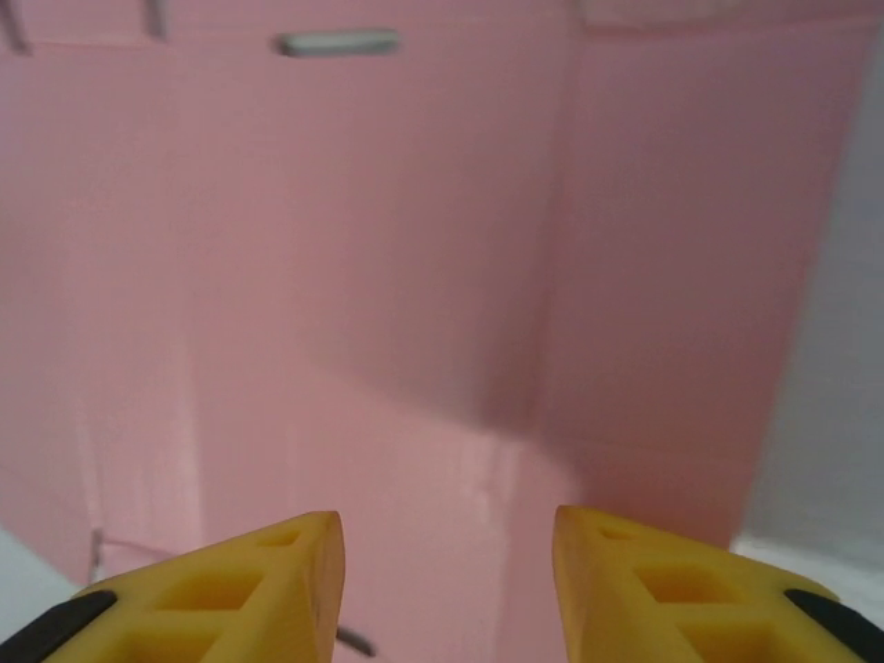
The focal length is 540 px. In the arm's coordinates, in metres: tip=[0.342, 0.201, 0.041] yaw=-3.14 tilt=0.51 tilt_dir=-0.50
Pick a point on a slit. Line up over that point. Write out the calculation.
Slit: at (336, 43)
Going straight down, the gripper lands at: (494, 481)
Offset right in the image ~ -0.032 m
Offset up in the image ~ 0.087 m
Image right, in the arm's axes = (cos(yaw), sin(yaw)) = (cos(-3.14), sin(-3.14)) = (-1.000, -0.002)
Image up, in the arm's axes = (-sin(yaw), cos(yaw)) = (0.002, -1.000)
Move = offset right * image right + offset up * image up = -0.032 * (-1.000, -0.002) + 0.087 * (0.002, -1.000) = (0.032, -0.087) m
New position = tip + move = (0.342, 0.201) + (0.032, -0.087) = (0.374, 0.114) m
Distance to move = sqrt(0.032**2 + (-0.087)**2) = 0.093 m
Lined up to begin with (within 0.02 m)? 0.093 >= 0.02, so no
